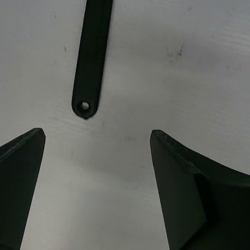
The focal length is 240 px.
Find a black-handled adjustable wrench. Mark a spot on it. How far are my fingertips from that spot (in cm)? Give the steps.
Where the fingertips would meet: pixel (97, 134), depth ≈ 14.9 cm
Black-handled adjustable wrench: pixel (93, 42), depth ≈ 19.5 cm
Forward = object depth - fingertip depth = 19.5 - 14.9 = 4.6 cm
Right of the fingertips ≈ -0.5 cm
Down from the fingertips ≈ -7.0 cm
Total distance = √(forward² + right² + down²) = √(4.6² + (-0.5)² + (-7.0)²) = 8.4 cm
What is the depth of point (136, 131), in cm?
22.7
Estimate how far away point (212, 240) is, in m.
0.07
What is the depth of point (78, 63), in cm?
20.4
